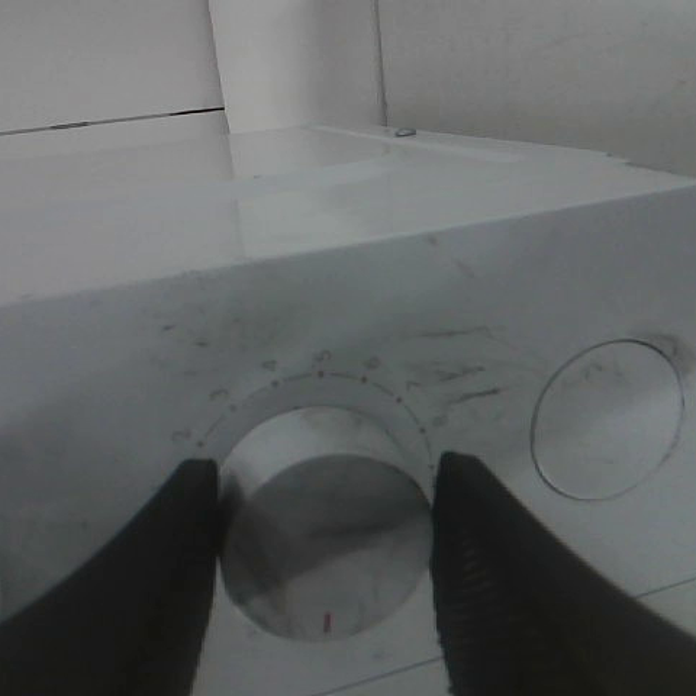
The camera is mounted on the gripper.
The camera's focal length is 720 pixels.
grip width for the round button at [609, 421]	3.5 centimeters
